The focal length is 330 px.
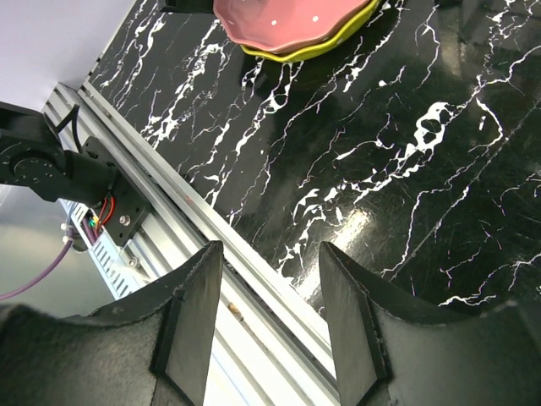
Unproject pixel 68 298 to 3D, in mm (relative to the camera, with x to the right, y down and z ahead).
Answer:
(-285, 127, 455)

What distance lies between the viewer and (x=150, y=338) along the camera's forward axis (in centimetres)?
6.2

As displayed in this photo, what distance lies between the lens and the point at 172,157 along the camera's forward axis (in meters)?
0.419

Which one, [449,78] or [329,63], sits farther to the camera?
[329,63]

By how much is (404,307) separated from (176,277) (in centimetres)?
6.4

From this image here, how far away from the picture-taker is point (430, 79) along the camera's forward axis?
278mm

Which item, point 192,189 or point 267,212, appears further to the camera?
point 192,189

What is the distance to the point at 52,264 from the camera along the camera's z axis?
459mm

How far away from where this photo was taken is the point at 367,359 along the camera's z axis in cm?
7.8

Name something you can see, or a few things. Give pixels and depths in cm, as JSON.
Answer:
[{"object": "aluminium rail", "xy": [170, 194], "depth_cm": 40.7}, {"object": "pink dotted plate", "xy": [287, 17], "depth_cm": 34.0}, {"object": "lime-green plate", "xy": [331, 46], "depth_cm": 32.0}]

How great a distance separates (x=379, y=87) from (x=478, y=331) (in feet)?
0.969

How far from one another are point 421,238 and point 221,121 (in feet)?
0.835

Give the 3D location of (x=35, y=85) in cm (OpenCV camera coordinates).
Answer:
(-44.1, -22.5, 60.6)

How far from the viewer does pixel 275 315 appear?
30.0 cm

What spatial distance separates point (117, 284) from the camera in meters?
0.412

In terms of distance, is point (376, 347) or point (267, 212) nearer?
point (376, 347)

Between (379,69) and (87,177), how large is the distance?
1.178 ft

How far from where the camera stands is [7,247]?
1.892 feet
